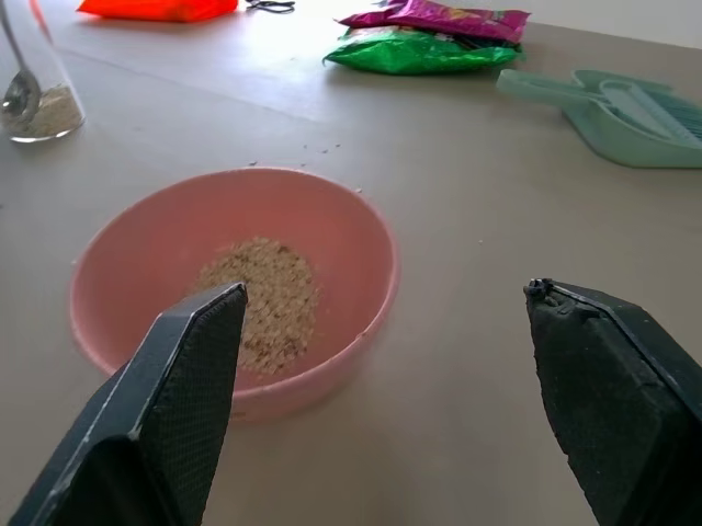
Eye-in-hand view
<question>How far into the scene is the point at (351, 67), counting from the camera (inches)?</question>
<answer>About 18.3 in.</answer>
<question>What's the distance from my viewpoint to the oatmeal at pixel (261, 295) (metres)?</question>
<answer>About 0.224 m.</answer>
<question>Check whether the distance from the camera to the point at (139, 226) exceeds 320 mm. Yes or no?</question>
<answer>No.</answer>
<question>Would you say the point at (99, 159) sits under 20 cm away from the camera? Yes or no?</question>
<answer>No.</answer>
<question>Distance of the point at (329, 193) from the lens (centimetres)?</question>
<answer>About 22.1 cm.</answer>
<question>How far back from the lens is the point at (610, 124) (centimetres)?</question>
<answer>About 33.4 cm.</answer>
